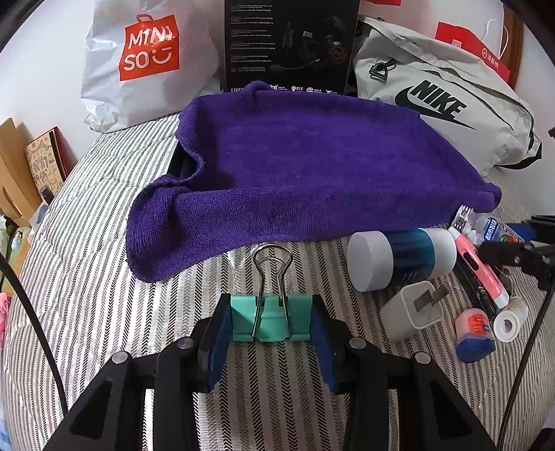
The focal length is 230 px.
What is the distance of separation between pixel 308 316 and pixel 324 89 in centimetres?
37.7

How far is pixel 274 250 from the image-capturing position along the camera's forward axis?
0.146m

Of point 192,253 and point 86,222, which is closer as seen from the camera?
point 192,253

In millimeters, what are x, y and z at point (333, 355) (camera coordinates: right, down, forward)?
(20, 44, 66)

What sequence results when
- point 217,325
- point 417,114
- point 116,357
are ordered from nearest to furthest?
point 116,357
point 217,325
point 417,114

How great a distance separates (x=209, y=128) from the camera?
23.3cm

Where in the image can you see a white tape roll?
(510, 320)

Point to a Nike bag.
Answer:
[446,114]

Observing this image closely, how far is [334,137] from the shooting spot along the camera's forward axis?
24.5cm

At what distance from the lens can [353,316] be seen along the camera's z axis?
0.119 metres

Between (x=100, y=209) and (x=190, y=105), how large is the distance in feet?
0.517

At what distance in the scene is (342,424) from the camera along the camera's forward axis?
7.7cm

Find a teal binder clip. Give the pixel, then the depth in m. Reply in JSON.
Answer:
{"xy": [272, 318], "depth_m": 0.104}

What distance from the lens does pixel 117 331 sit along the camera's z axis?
0.100m

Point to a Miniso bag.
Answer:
(147, 56)

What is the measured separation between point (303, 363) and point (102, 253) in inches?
6.45

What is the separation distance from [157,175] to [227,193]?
0.119 metres

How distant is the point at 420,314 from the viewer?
3.68 inches

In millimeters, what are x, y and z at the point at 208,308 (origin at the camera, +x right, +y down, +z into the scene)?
(-39, 47, 118)

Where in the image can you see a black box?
[292, 40]

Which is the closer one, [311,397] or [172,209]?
[311,397]

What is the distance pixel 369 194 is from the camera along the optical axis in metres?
0.137

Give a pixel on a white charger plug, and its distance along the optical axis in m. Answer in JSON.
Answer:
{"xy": [414, 311], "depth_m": 0.095}
